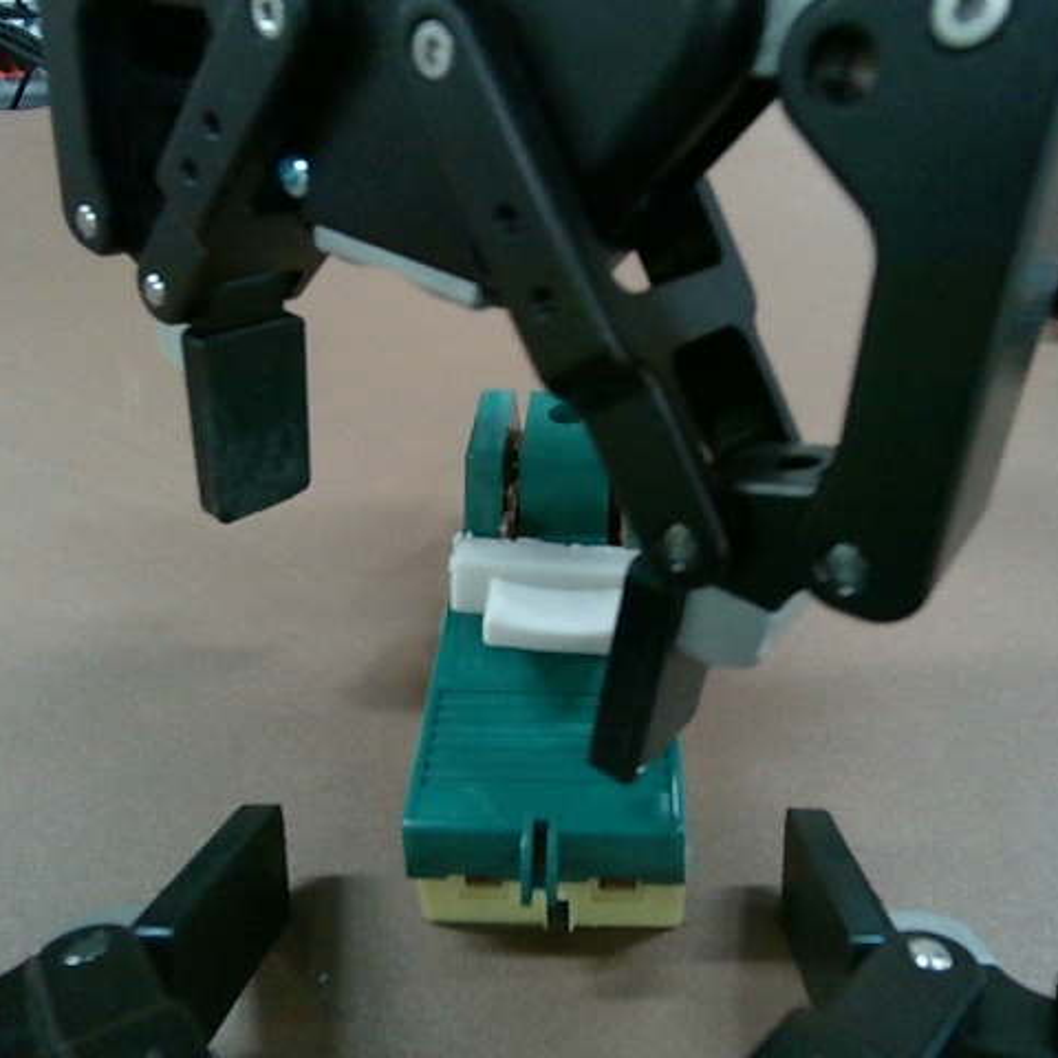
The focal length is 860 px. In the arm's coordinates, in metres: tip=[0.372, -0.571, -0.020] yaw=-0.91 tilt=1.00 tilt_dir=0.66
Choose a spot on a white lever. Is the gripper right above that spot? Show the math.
White lever: at (545, 598)
Spot straight below the gripper: (532, 861)
Offset right in the image ≈ 0.004 m
Offset up in the image ≈ 0.016 m
Image right, in the arm's axes = (cos(yaw), sin(yaw)) = (cos(-0.91), sin(-0.91)) = (0.614, -0.790)
Image up, in the arm's axes = (-sin(yaw), cos(yaw)) = (0.790, 0.614)
Move = offset right × image right + offset up × image up = 0.004 × (0.614, -0.790) + 0.016 × (0.790, 0.614) = (0.015, 0.007) m
Goal = tip + move = (0.372, -0.571) + (0.015, 0.007) = (0.387, -0.564) m
Distance to move = √(0.015² + 0.007²) = 0.017 m
Lined up (within 0.02 m)? 0.017 < 0.02, so yes
